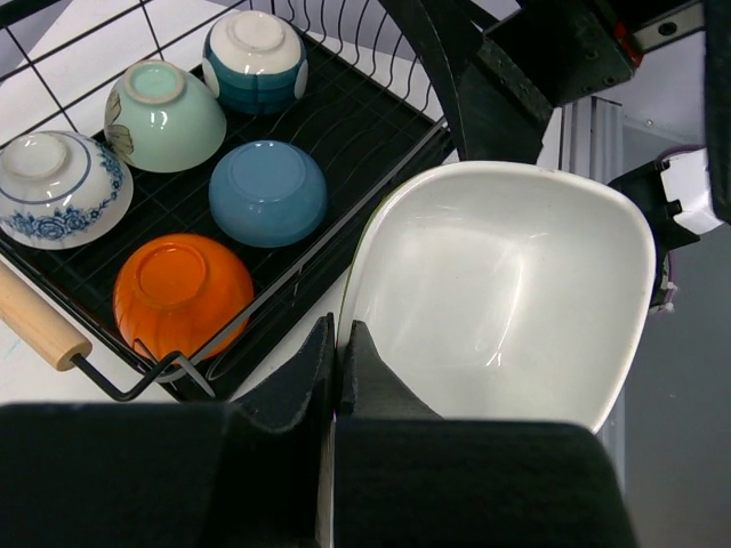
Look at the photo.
**How far apart are the orange bowl at x=183, y=291 and point x=684, y=446 in real space, point to point, in centimetres?**
Roughly 53.1 centimetres.

**Distance from camera: which is greater, the rack at x=354, y=126 or point x=611, y=308?**
The rack at x=354, y=126 is more distant.

**The orange bowl at x=183, y=291 is less than 10 centimetres from camera, true? Yes or no?**
no

**What depth does the camera see the squarish bowl at x=503, y=285 at, in centimetres?**
The depth is 17.4 centimetres.

